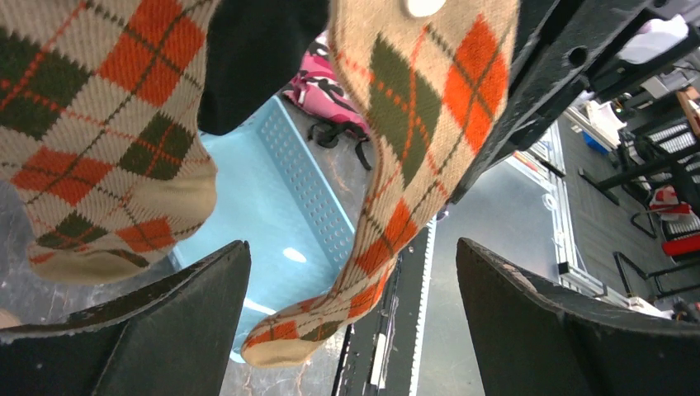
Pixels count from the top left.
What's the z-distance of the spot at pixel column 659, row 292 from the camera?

115.1 inches or so.

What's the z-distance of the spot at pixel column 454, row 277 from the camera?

25.9 inches or so.

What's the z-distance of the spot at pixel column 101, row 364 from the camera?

2.4 inches or so.

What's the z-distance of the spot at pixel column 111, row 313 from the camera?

2.9 inches or so.

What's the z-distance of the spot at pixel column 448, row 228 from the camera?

27.7 inches or so.

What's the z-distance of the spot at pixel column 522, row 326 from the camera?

3.5 inches or so.

